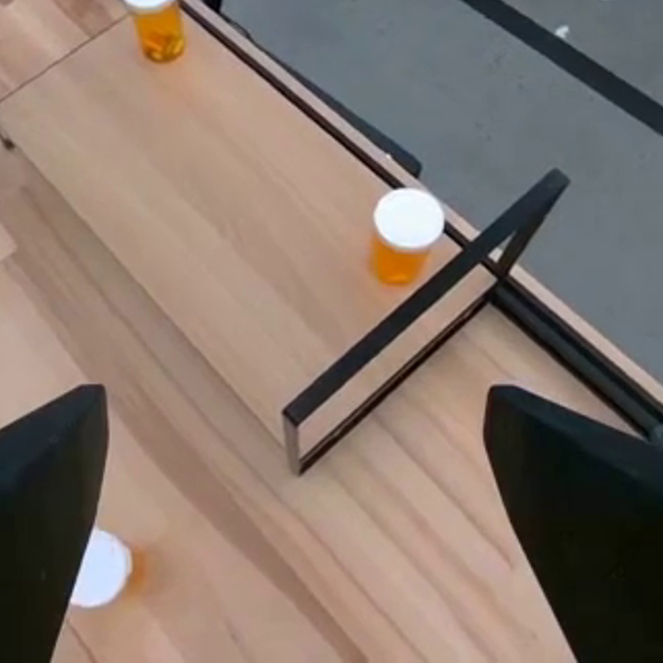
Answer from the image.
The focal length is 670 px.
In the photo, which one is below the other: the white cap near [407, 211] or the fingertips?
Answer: The fingertips appear below the white cap near [407, 211] in the photo.
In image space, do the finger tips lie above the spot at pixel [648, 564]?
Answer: Yes.
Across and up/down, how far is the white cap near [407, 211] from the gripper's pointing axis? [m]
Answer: Move the gripper 0.099 m to the right and 0.046 m down.
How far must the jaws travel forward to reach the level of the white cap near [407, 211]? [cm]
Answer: 33.2 cm more.
